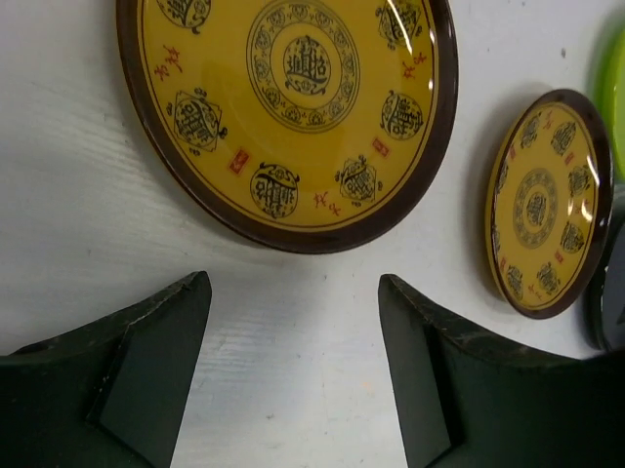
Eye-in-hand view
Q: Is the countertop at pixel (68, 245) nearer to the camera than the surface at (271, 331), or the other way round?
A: The countertop at pixel (68, 245)
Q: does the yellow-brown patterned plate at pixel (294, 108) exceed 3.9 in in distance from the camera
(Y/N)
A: Y
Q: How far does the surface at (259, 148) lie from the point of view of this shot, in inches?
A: 6.1 in
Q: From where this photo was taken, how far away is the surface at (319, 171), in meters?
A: 0.169 m
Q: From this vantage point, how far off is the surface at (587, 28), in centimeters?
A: 27.3 cm
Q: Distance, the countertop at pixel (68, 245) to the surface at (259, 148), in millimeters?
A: 77 mm
